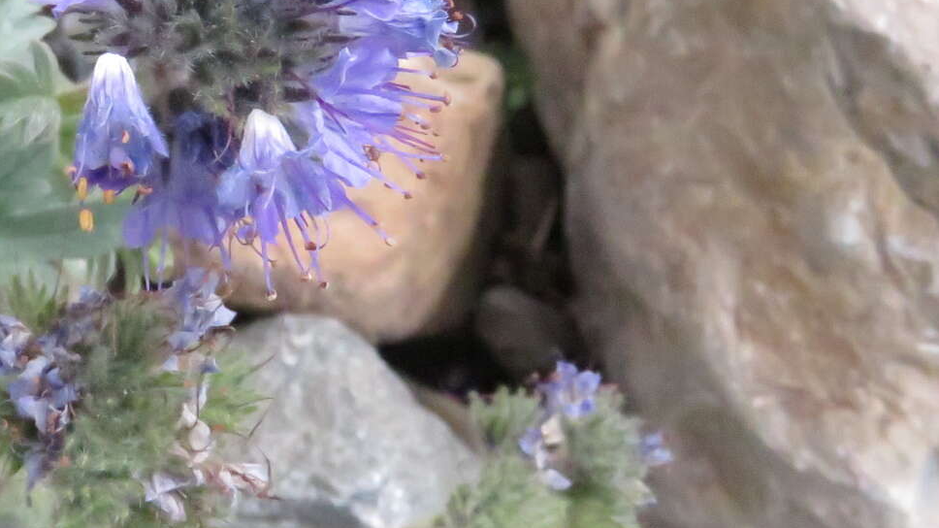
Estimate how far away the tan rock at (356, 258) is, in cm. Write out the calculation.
Opposite edges: (404, 76), (404, 340)
Physical size ~ 3.2 cm
Size in pixels = 340 - 76 = 264 px
Focal length ~ 3400 px
Distance from the camera = focal length * physical size / size in pixels = 3400 * 3.2 / 264 = 41.2 cm
